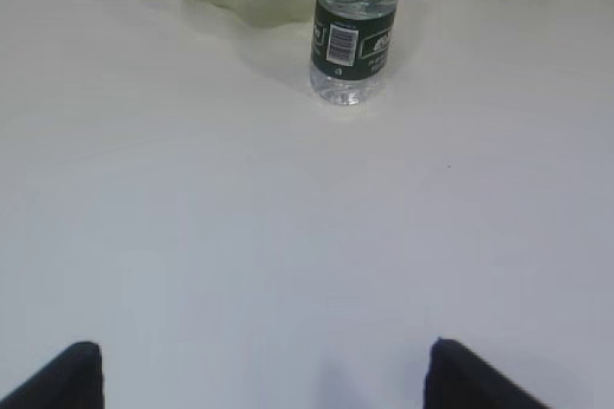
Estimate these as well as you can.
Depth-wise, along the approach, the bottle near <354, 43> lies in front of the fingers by 35 centimetres.
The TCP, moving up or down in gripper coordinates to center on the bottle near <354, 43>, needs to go 5 centimetres up.
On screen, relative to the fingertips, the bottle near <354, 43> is higher.
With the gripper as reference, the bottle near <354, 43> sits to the right.
